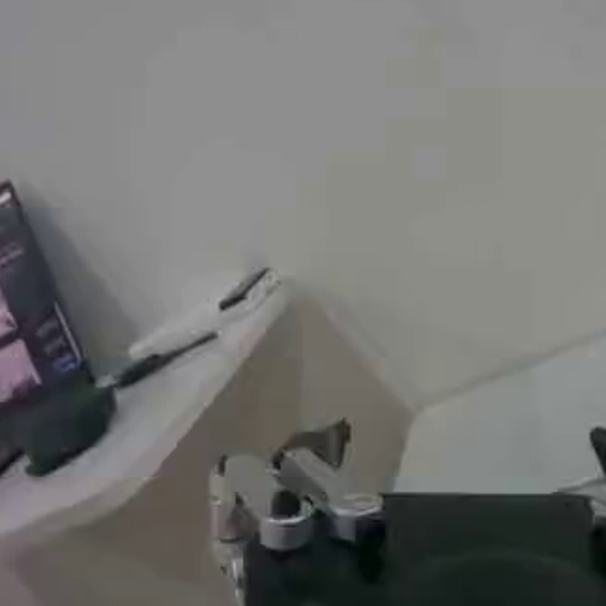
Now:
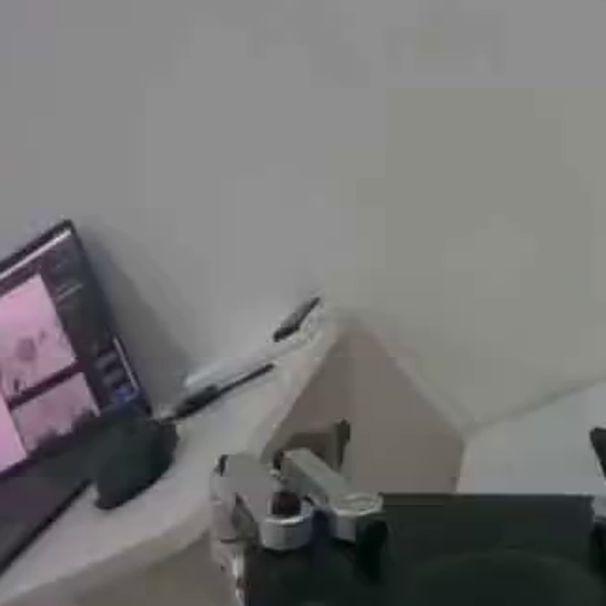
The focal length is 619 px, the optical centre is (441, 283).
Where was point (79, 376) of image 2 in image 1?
[19, 344]
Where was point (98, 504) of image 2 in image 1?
[30, 470]
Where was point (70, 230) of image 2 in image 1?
[10, 193]
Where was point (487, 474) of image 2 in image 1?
[435, 449]
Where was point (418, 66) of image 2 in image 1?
[370, 36]
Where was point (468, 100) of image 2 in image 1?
[420, 72]
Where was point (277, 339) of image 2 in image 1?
[223, 308]
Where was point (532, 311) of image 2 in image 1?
[480, 286]
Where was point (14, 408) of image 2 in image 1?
out of view
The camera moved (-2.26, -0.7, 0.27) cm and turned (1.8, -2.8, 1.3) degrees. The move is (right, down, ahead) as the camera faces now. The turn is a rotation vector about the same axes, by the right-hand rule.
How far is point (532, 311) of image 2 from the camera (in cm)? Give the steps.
Match in image 1: (480, 286)
Lens distortion: small
Without the rotation = (480, 286) rotated by (-1.8, 2.8, -1.3) degrees = (511, 304)
Parallax in x = 511 - 532 = -21 px
Pixels from centre = 511 - 441 = 70 px
Depth = (focal length * move right - pixels from centre * move ahead) / parallax = (619 * (-2.26) - 70 * 0.27) / (-21) = (-1398.94 - 18.9) / (-21) = -1417.84 / (-21) = 67.5 cm
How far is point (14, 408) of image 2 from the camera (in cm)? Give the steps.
Match in image 1: out of view, so can't triangulate
Depth by eye ≈ 74.1 cm
